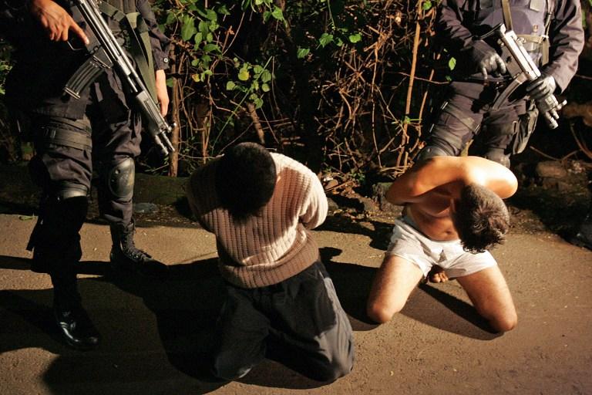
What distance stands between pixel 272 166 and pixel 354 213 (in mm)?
2276

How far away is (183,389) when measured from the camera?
7.63 feet

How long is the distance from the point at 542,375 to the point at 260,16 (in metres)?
3.31

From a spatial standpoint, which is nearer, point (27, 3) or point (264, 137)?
point (27, 3)

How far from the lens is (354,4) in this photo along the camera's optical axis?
4145mm

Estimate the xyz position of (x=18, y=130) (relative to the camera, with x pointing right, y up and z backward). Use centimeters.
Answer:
(-144, 35, -277)

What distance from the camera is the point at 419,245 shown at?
2895mm

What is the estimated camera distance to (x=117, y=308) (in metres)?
2.85

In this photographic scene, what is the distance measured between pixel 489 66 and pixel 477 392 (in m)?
1.78

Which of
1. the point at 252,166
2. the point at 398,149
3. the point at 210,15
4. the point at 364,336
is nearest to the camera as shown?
the point at 252,166

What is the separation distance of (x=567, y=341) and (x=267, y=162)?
1.84 metres

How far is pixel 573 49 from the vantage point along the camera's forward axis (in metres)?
3.18

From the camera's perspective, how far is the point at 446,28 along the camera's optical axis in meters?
3.24

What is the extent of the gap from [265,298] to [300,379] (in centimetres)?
40

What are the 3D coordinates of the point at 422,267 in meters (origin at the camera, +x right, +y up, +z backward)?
(0.67, -0.37, -2.86)

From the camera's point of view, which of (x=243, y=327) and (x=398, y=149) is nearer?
(x=243, y=327)

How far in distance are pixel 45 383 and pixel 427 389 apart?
1.67 meters

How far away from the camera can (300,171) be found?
2.25m

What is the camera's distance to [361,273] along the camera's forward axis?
3307 mm

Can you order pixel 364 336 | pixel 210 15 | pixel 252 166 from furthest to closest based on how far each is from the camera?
pixel 210 15 > pixel 364 336 > pixel 252 166

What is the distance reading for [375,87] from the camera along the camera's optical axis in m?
4.46

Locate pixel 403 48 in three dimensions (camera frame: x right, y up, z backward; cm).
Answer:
(89, 122, -441)

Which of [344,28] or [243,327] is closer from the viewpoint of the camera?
[243,327]
